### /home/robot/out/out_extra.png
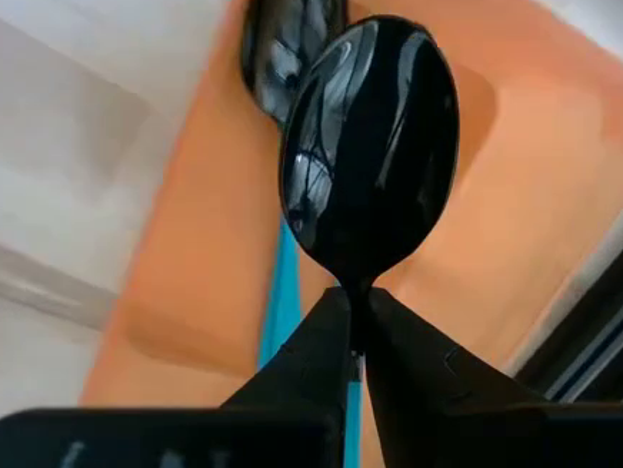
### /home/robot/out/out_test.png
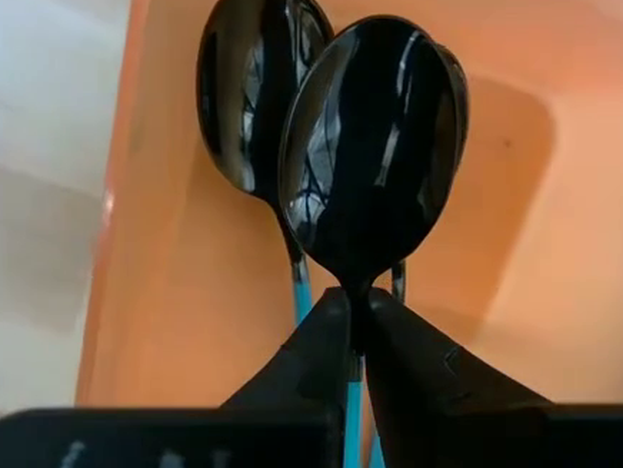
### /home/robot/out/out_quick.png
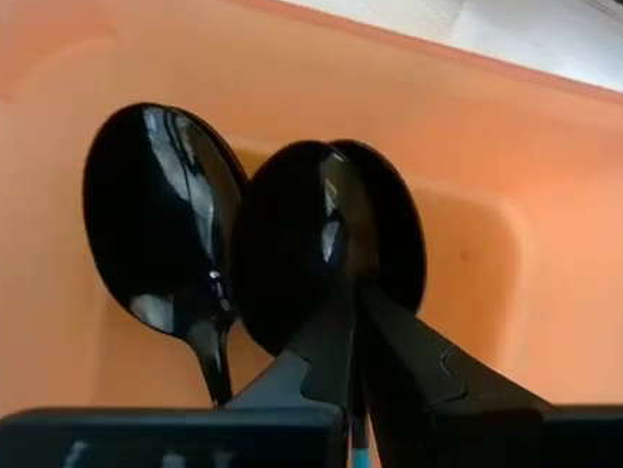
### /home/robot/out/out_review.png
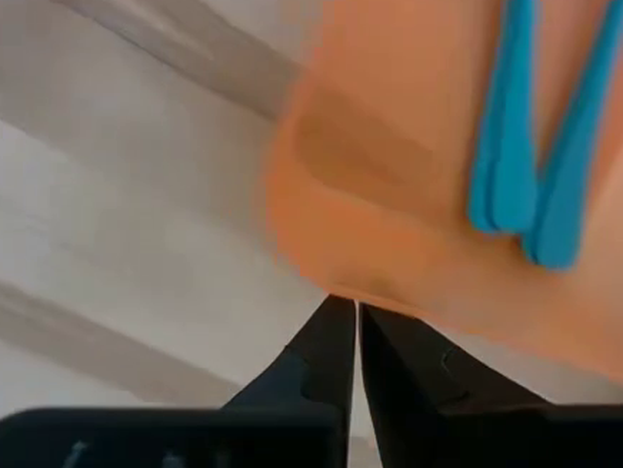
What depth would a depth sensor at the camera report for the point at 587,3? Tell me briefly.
Looks like 5.6 inches.

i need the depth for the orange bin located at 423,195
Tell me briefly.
That's 6.0 inches.

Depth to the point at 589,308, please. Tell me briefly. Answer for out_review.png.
I'd estimate 6.9 inches.

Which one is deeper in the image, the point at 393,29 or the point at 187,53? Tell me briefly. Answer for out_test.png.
The point at 187,53 is the more distant one.

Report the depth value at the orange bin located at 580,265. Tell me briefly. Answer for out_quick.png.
Somewhere near 5.3 inches.

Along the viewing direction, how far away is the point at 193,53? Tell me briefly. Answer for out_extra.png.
It's 6.3 inches away.

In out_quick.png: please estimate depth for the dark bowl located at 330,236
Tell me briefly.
Roughly 3.9 inches from the viewpoint.

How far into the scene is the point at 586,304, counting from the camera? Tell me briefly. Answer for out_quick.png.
Maybe 5.4 inches.

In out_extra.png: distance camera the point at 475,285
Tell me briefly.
It's roughly 8.9 inches from the lens.

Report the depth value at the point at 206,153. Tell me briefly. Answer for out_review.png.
The point at 206,153 sits about 5.6 inches away.

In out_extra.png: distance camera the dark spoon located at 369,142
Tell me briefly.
3.3 inches.

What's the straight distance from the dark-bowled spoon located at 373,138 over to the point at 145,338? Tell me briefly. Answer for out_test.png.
It's about 3.9 inches.

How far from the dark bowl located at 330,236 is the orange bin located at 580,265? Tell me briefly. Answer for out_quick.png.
It comes to 3.3 inches.

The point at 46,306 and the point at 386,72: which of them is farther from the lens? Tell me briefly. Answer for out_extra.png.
The point at 46,306, by depth.

